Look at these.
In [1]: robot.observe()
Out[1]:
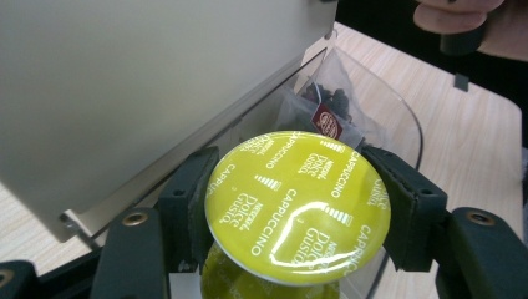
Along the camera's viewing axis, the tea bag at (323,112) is 14.6cm out.
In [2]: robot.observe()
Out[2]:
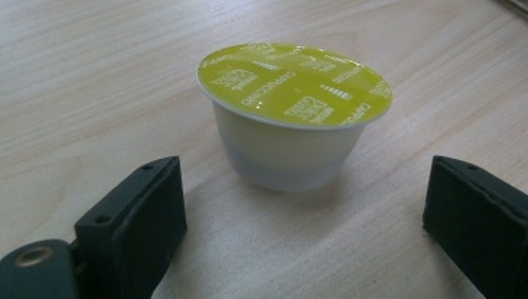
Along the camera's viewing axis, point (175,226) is 8.7cm out.
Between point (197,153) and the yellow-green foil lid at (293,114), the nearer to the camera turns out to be the yellow-green foil lid at (293,114).
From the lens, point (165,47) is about 14.5cm away.
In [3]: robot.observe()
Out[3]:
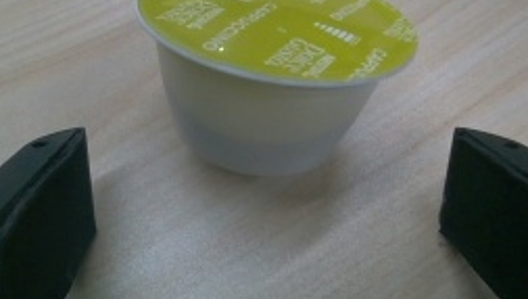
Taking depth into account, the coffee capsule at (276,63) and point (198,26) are 1.6cm apart.
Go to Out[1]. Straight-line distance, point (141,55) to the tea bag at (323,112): 9.9cm.
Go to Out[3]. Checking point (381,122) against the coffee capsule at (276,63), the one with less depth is the coffee capsule at (276,63).
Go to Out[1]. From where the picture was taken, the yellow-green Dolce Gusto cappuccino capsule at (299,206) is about 6.8cm away.
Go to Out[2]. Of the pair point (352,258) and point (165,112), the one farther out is point (165,112).
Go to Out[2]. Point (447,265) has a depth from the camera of 9.5cm.
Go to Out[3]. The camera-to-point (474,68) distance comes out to 12.9cm.
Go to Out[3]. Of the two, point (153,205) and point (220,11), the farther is point (153,205).
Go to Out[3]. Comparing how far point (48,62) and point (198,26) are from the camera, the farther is point (48,62).
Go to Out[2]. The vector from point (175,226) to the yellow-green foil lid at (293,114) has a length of 4.5cm.
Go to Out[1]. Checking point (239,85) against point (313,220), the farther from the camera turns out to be point (239,85).
